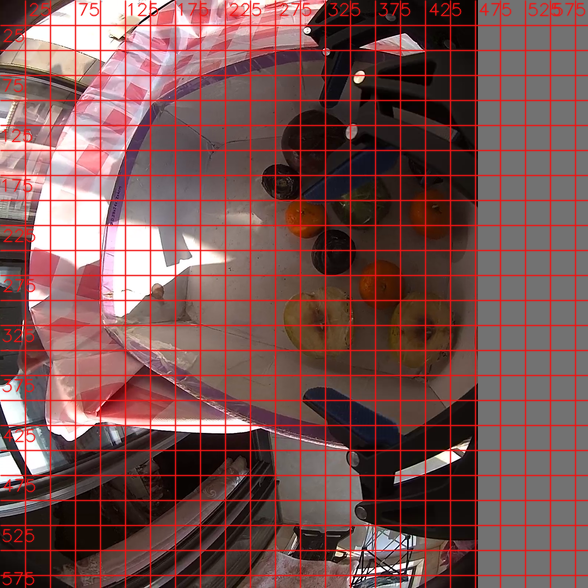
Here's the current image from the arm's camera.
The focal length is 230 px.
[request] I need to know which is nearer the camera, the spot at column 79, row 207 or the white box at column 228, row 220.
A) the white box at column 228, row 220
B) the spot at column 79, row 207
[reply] A
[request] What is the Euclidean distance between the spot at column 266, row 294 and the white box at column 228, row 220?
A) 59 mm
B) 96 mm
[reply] B
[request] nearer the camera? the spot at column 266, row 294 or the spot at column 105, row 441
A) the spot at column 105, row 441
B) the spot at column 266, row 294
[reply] B
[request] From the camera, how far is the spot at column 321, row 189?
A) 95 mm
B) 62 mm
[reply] A
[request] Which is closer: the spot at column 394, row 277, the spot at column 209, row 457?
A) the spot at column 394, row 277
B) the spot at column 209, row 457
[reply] A
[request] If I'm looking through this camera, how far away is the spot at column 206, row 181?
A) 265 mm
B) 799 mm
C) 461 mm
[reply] A
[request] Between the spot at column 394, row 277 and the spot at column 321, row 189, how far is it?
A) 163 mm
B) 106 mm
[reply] B
